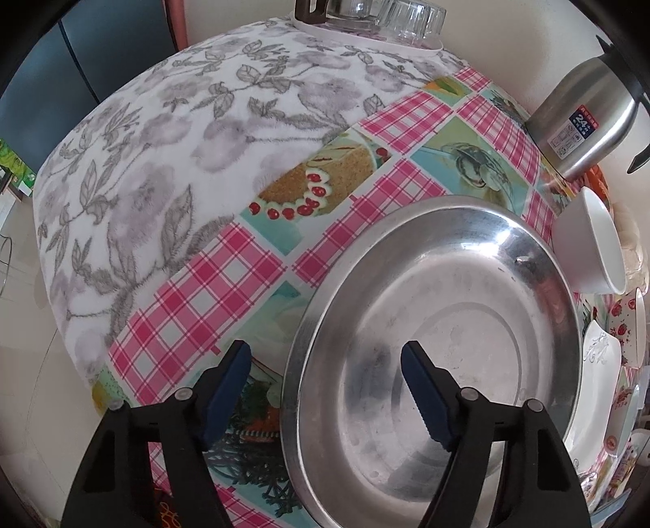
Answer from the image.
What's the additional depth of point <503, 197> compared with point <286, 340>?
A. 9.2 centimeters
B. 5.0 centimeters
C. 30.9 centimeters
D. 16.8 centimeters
B.
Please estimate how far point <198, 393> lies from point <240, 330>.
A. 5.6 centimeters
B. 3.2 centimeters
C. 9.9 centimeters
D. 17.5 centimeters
A.
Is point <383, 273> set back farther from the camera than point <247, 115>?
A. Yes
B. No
B.
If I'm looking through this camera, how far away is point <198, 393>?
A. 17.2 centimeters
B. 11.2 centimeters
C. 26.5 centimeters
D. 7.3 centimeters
D.
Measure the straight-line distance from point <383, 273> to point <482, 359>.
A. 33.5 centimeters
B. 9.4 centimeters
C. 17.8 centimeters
B.
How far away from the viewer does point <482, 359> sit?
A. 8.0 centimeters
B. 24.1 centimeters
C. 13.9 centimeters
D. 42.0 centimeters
C.
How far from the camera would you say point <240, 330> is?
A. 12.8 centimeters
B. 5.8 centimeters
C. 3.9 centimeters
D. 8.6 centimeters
A.
